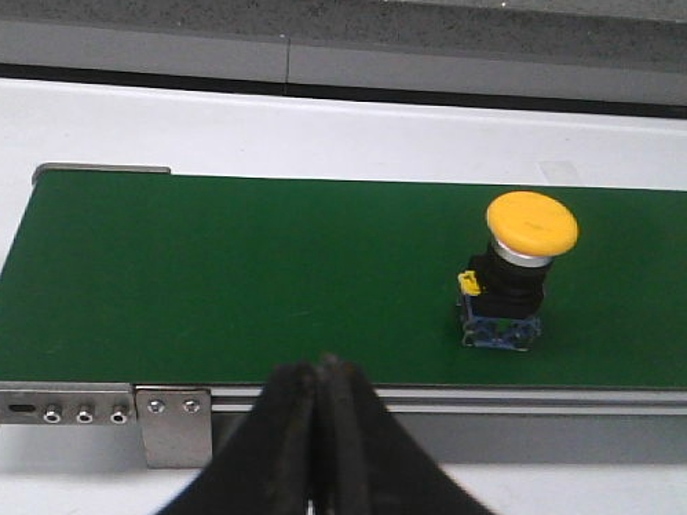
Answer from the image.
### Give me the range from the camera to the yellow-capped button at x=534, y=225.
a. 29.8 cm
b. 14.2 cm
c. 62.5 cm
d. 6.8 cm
a

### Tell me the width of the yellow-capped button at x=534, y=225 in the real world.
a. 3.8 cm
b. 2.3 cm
a

